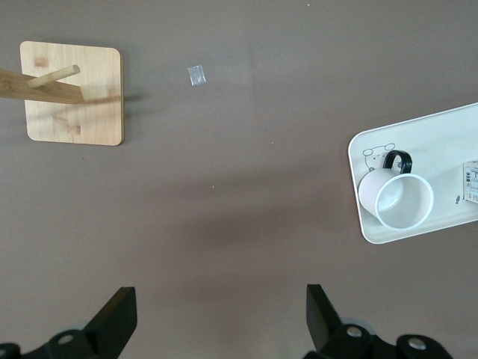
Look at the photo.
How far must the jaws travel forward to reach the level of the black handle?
301 mm.

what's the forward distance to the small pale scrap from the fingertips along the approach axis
342 mm.

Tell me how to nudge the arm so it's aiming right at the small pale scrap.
65 mm to the left, then 215 mm up.

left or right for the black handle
Right.

